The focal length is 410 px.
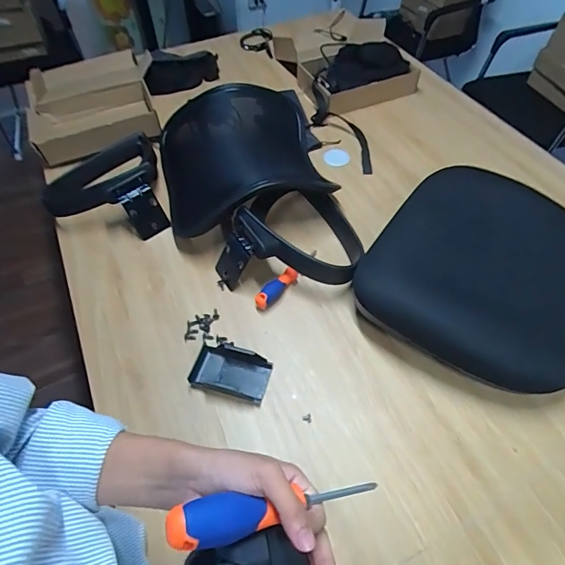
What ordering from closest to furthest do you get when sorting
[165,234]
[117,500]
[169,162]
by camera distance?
[117,500]
[165,234]
[169,162]

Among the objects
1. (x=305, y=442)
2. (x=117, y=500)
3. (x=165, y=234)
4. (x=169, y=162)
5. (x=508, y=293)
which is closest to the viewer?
(x=117, y=500)

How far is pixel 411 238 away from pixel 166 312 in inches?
20.45

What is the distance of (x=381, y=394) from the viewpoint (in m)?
0.708

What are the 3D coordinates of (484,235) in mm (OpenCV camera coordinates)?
(401, -93, 813)

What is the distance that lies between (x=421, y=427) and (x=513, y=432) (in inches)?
5.66

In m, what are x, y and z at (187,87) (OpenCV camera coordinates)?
(-0.315, -0.647, 1.360)

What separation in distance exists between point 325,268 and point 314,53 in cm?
113.1

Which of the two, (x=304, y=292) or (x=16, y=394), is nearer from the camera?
(x=16, y=394)

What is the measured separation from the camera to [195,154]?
1116mm

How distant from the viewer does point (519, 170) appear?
1244 mm

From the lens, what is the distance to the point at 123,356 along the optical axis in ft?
2.475

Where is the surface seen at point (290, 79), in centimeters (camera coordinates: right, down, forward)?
(2.9, -71.6, 144.5)

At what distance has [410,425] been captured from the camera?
67.7cm

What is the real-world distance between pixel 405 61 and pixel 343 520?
49.18 inches

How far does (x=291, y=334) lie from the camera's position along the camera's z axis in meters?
0.775

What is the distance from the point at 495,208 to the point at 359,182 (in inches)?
13.24

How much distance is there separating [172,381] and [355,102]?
97.2 centimetres

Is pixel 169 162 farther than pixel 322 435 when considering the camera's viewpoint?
Yes

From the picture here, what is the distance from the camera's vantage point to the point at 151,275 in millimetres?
887

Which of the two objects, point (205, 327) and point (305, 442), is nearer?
point (305, 442)

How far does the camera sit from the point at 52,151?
1.077 meters

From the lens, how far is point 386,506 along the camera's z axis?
0.606m
